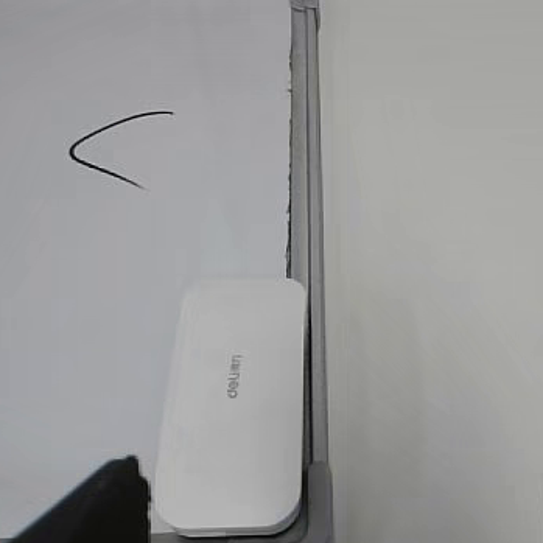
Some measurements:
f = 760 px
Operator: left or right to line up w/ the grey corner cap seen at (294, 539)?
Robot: left
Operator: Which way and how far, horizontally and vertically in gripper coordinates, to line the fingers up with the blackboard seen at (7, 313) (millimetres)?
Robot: left by 170 mm; down by 76 mm
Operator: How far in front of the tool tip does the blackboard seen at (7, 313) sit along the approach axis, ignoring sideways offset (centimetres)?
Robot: 27.3 cm
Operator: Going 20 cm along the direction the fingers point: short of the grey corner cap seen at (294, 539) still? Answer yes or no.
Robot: no
